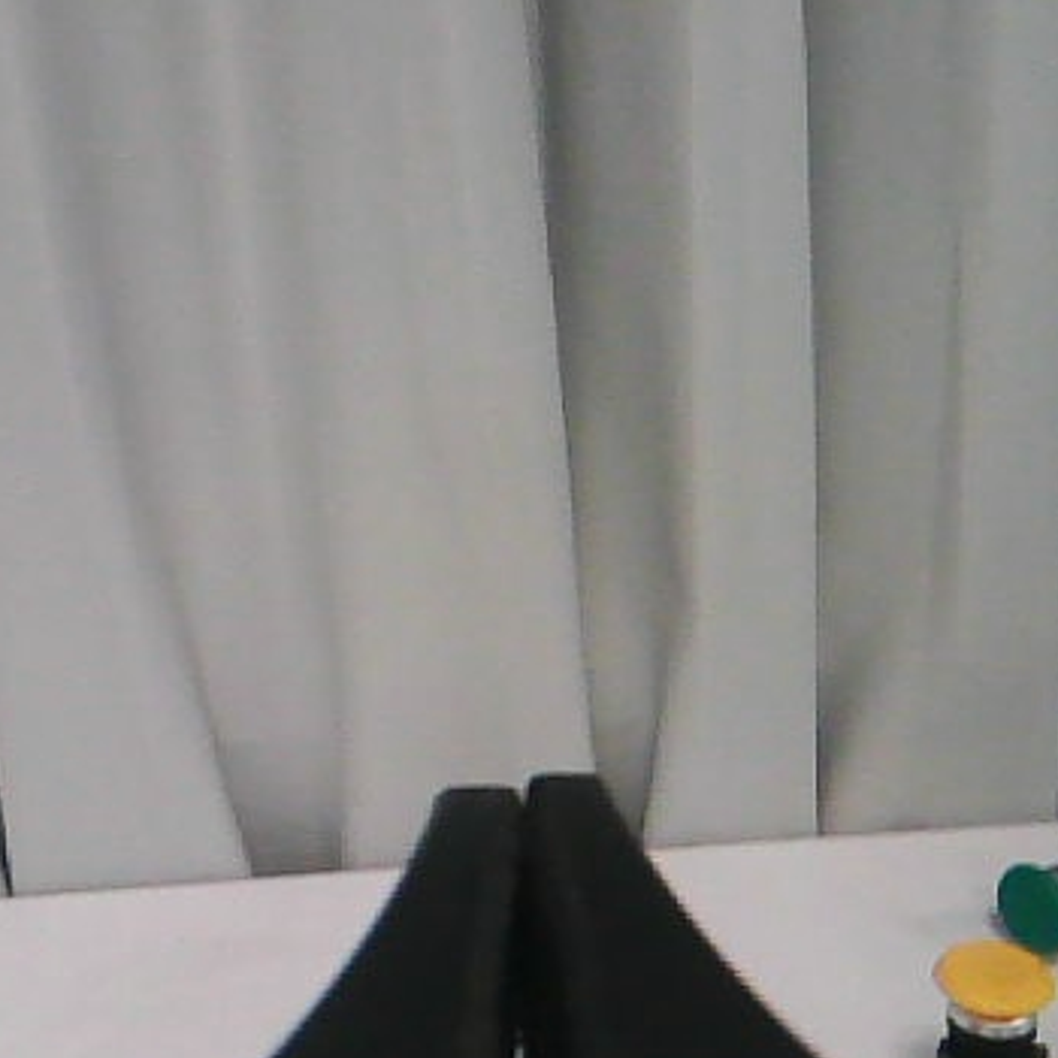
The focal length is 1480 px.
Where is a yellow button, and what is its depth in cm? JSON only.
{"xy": [993, 977], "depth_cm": 49.2}
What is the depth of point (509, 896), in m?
0.106
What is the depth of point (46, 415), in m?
0.598
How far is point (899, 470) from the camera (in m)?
0.639
